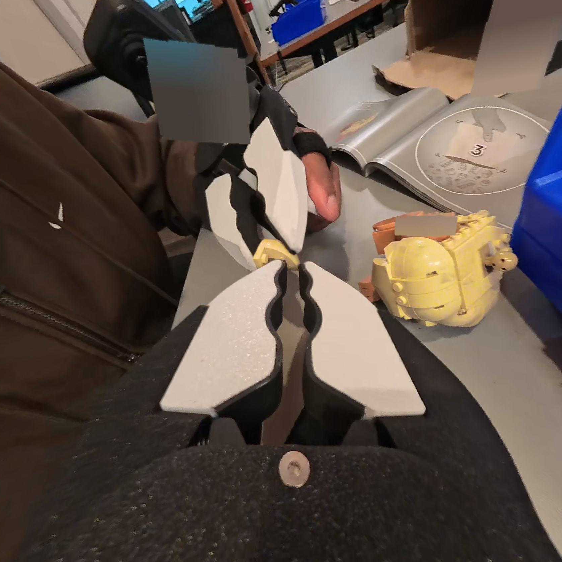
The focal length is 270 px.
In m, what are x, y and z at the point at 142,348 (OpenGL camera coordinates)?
(-0.148, -0.073, -0.298)

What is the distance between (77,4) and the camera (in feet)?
8.554

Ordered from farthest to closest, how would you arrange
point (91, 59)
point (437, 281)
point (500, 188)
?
point (500, 188)
point (91, 59)
point (437, 281)

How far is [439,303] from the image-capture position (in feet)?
0.420

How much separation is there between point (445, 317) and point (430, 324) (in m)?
0.022

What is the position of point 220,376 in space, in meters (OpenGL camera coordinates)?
(-0.016, -0.025, -0.071)

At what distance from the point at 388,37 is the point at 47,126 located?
654 mm

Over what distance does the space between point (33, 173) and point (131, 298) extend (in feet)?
0.462

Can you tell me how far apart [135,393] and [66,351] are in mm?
222

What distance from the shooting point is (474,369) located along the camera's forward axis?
0.150 meters

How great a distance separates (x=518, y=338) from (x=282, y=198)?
15.7 centimetres

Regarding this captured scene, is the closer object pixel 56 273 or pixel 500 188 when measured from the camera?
pixel 500 188

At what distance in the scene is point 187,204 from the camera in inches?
14.99

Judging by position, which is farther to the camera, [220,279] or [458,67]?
[458,67]

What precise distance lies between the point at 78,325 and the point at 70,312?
0.013 metres

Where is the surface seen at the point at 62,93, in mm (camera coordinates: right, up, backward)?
(-489, 422, -635)

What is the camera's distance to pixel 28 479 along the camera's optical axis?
0.611 ft

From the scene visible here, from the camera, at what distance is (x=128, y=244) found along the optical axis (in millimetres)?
324

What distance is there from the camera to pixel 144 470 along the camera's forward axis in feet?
0.166

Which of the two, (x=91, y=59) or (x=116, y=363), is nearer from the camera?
(x=91, y=59)

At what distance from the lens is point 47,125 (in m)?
0.289

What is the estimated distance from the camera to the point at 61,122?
300 mm

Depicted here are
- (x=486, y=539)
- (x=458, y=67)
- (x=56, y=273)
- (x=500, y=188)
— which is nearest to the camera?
(x=486, y=539)
